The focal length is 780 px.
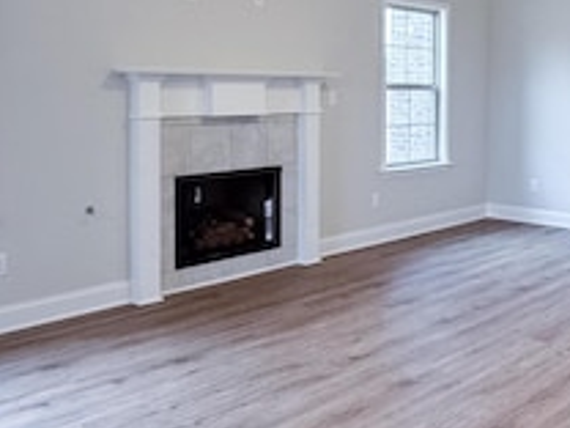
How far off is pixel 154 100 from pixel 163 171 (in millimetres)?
462

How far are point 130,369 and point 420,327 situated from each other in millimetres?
1560

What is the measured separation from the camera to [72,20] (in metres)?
4.64

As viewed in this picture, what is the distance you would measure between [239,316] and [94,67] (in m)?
1.71

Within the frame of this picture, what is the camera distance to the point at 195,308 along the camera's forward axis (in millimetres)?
4995

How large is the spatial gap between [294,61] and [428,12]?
184 centimetres

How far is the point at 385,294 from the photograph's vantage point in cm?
514

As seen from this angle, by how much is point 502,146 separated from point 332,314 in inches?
141

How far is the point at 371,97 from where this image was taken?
6.49 m

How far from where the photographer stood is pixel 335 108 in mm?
6232

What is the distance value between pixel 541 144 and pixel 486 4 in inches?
59.1

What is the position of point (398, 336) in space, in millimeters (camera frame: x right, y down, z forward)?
(638, 647, 4342)

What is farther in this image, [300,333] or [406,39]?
[406,39]

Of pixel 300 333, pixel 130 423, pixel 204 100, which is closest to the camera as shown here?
pixel 130 423

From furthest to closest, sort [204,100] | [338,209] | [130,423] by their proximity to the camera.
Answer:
[338,209], [204,100], [130,423]

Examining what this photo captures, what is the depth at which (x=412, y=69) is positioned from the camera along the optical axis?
6983mm

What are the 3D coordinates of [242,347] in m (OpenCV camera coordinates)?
(-0.19, 0.66, 4.25)

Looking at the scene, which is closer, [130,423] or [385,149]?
[130,423]

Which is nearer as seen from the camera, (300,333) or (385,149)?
(300,333)

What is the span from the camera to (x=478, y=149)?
759cm

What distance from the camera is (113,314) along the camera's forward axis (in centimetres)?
492

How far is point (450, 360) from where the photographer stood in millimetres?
3957

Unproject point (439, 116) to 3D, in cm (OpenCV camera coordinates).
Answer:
(147, -92, 720)
